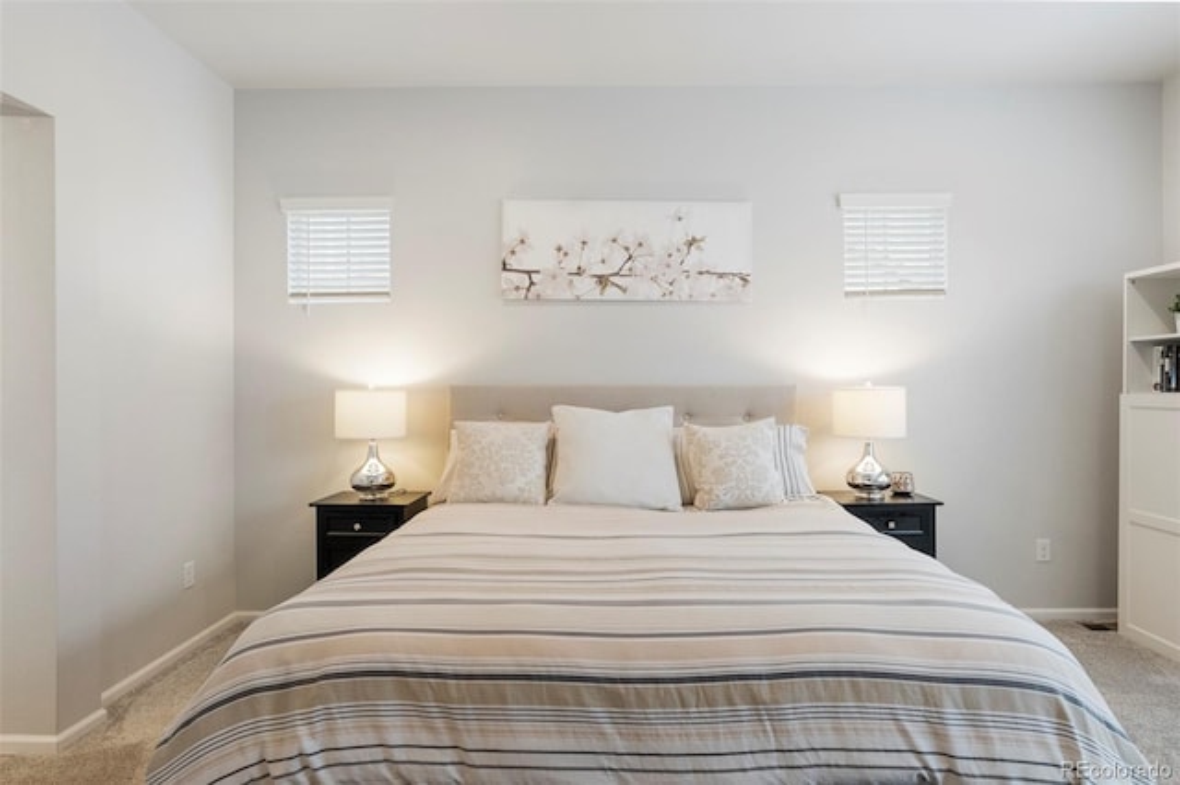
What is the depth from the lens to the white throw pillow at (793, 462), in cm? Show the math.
Edge pixels: (788, 424), (799, 499)
Real size across the view ≈ 36.5 cm
Apparent size = √((799 − 788)² + (499 − 424)²) = 76 px
Focal length ≈ 640 px
Distance from the camera = focal length × real size ÷ apparent size = 640 × 36.5 ÷ 76 = 307.4 cm
